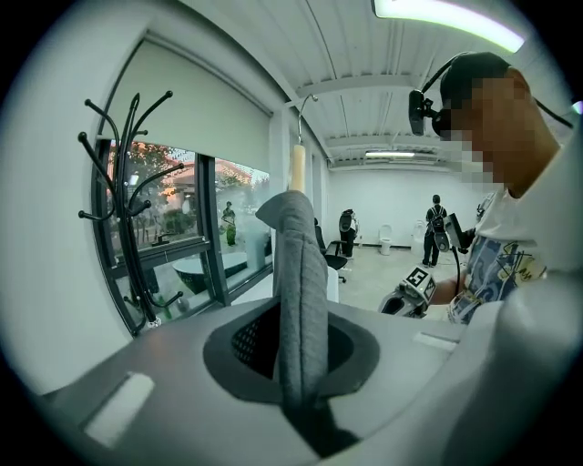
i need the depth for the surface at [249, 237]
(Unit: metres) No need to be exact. around 1.54 m
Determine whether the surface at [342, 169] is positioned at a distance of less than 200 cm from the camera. no
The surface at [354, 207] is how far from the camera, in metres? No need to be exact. around 3.99 m
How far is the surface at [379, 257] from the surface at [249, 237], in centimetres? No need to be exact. around 336 cm
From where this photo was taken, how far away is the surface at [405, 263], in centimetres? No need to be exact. around 278 cm
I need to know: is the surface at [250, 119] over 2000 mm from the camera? no
